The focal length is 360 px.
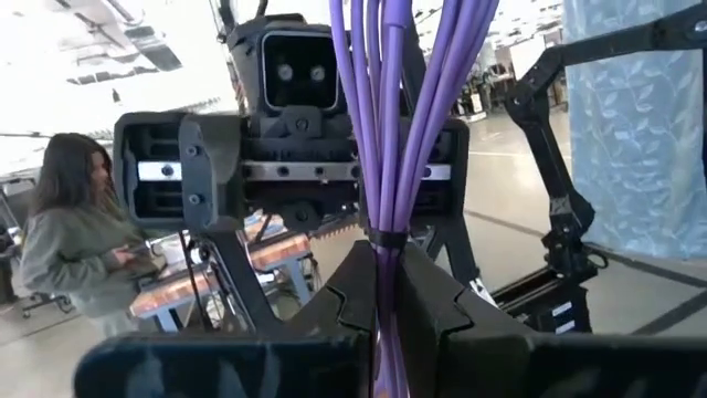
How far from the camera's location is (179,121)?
182 millimetres

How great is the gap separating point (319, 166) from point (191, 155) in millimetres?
65

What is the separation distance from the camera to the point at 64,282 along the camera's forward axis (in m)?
1.440

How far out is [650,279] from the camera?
2.015 metres

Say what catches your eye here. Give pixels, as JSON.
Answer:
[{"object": "strands", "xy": [386, 122]}, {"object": "dark tie", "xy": [380, 239]}]

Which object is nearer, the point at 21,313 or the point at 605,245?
the point at 605,245

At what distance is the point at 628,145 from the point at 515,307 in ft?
6.636

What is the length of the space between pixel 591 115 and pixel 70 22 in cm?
513.2

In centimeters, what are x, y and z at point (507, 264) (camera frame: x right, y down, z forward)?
(107.0, 44.3, 251.9)

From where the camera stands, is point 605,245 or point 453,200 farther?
point 605,245

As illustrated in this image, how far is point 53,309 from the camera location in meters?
4.756

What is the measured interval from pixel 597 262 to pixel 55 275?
72.67 inches

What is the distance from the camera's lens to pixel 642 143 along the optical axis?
204.0 centimetres

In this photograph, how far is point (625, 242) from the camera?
2.389m

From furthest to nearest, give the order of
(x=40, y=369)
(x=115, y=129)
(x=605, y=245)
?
1. (x=40, y=369)
2. (x=605, y=245)
3. (x=115, y=129)

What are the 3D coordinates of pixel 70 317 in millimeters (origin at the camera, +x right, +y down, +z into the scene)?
(-3399, 1376, 4208)

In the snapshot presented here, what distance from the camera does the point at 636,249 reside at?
2.327 metres

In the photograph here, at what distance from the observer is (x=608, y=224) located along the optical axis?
248.0 cm
